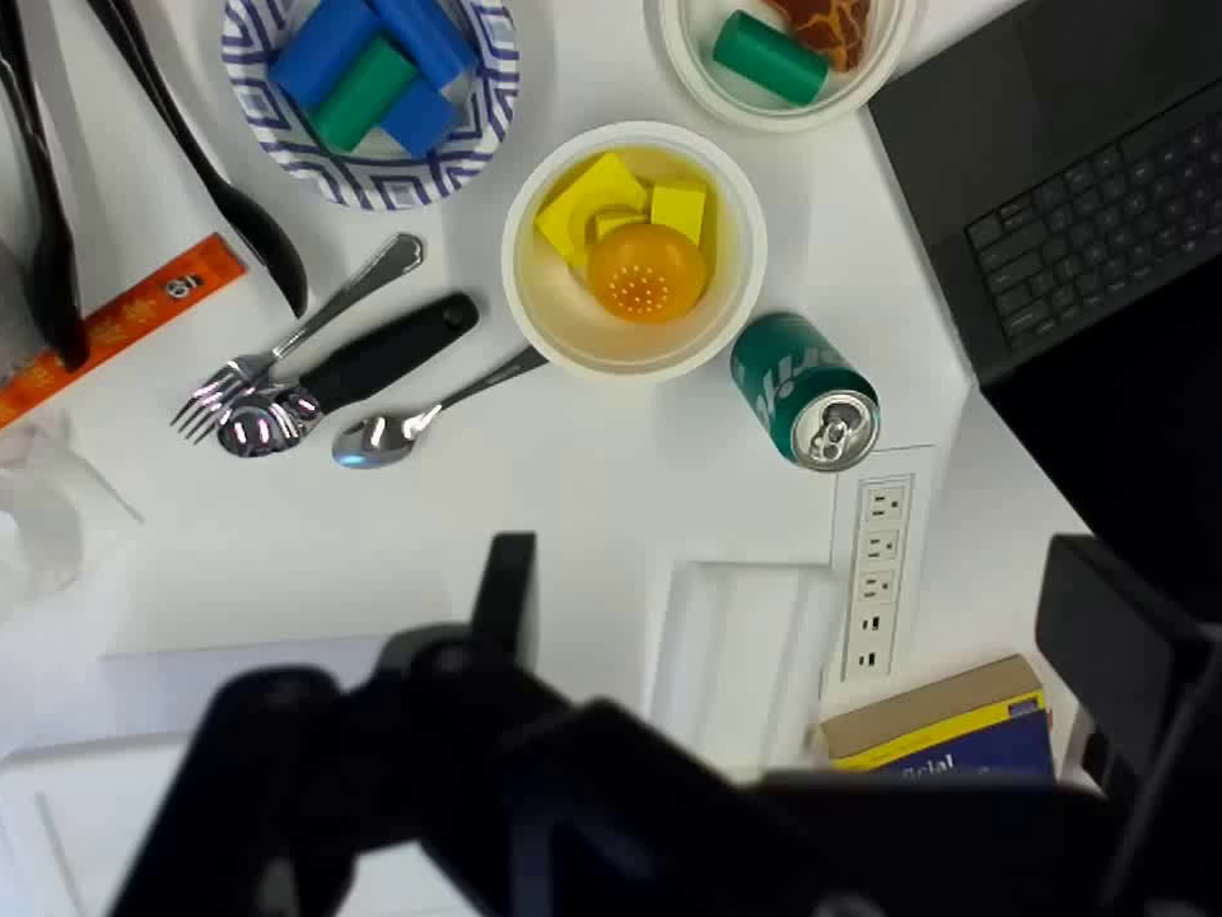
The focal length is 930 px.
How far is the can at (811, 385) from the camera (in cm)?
54.0
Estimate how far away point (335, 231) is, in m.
0.567
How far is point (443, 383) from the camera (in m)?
0.620
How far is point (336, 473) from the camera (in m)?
0.641
